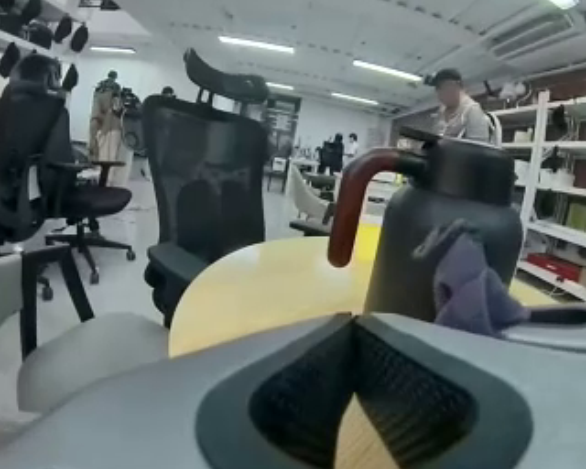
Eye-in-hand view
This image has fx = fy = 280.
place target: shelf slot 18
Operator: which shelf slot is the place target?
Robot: The place target is shelf slot 18.
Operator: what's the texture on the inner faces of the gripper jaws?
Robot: Small dark bumps or ridges
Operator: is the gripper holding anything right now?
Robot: No, nothing between the jaws
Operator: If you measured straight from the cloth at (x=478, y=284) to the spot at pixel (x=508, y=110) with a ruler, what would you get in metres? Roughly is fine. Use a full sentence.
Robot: The estimated distance from the spot at pixel (x=508, y=110) to the cloth at (x=478, y=284) is 3.6 meters.
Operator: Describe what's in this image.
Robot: A wrist-camera view of an office or workshop, with a black jug and a purple-grey cloth by a round light-wood table, black office chairs, white shelves and a few people in the background.
